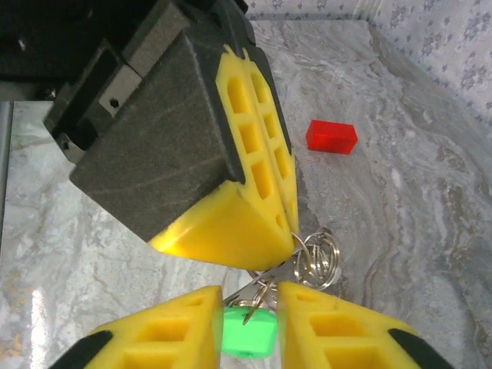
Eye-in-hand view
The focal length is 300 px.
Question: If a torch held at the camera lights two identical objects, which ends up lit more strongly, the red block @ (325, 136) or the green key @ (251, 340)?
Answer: The green key.

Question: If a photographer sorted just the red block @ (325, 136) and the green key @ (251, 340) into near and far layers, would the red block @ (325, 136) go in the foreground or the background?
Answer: The background.

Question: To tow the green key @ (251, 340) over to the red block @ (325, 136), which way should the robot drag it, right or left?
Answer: Right.

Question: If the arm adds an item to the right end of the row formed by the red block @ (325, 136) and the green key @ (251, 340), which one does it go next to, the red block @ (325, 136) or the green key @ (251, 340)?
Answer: The red block.

